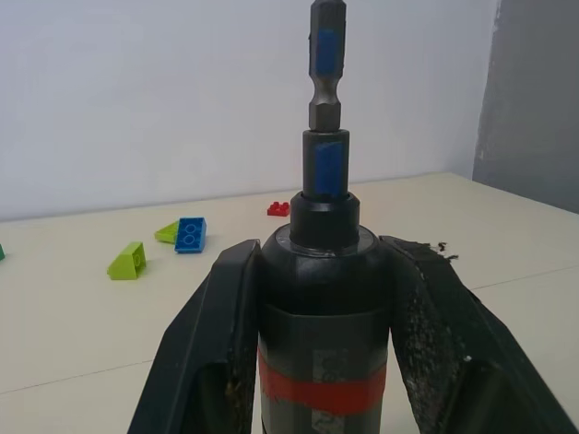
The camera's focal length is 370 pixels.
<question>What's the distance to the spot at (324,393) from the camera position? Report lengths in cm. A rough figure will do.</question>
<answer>about 8 centimeters</answer>
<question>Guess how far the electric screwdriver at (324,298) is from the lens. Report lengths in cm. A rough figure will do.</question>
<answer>about 8 centimeters</answer>
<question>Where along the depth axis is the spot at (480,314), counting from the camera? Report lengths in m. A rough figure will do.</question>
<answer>about 0.06 meters</answer>
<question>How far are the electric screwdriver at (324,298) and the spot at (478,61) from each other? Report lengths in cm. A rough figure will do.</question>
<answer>about 80 centimeters</answer>
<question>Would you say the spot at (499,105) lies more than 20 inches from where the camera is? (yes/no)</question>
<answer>yes</answer>
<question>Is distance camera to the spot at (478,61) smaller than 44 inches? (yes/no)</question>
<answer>yes</answer>
